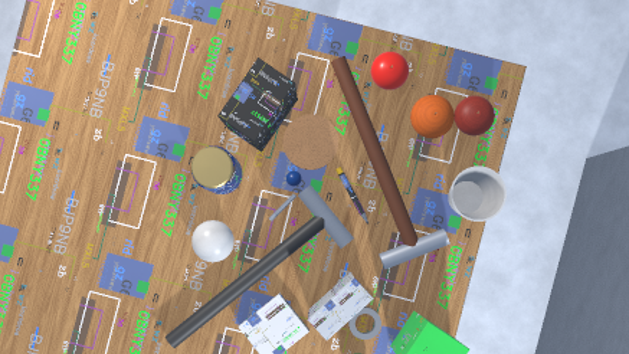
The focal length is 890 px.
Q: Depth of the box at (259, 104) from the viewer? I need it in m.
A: 1.29 m
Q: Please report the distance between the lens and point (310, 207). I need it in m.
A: 1.42 m
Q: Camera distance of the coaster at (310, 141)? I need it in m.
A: 1.44 m
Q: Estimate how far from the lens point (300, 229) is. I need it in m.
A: 1.42 m
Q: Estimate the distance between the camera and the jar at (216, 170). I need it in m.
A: 1.30 m
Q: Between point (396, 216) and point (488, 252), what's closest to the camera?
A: Point (396, 216)
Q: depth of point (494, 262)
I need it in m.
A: 2.24 m
